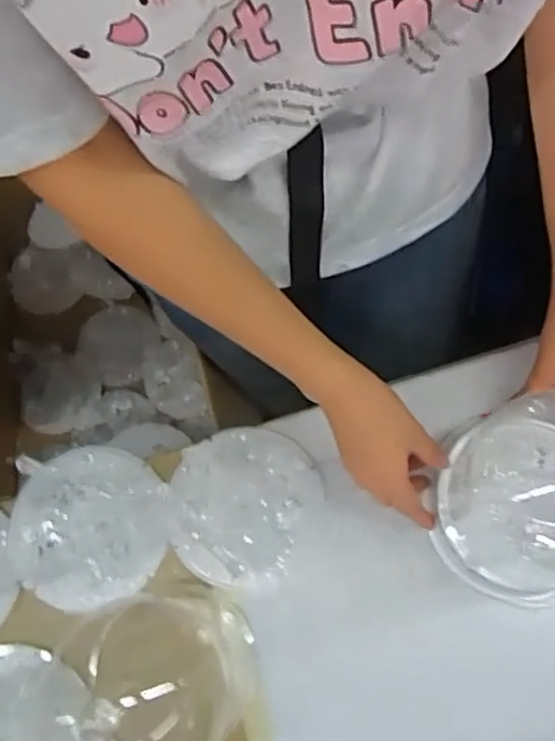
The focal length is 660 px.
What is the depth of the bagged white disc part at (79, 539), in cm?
54.4
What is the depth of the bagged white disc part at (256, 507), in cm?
54.9
